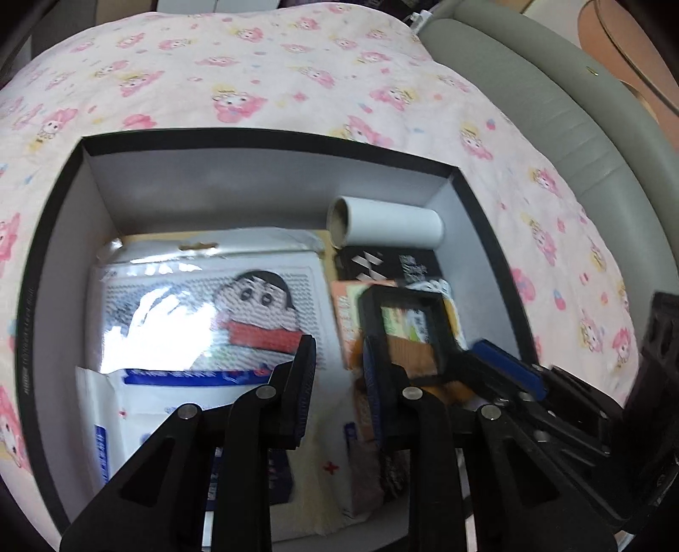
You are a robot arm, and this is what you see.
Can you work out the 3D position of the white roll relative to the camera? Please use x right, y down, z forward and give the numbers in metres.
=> (0.043, -0.045, 0.204)
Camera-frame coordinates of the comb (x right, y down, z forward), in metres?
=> (0.048, 0.056, 0.170)
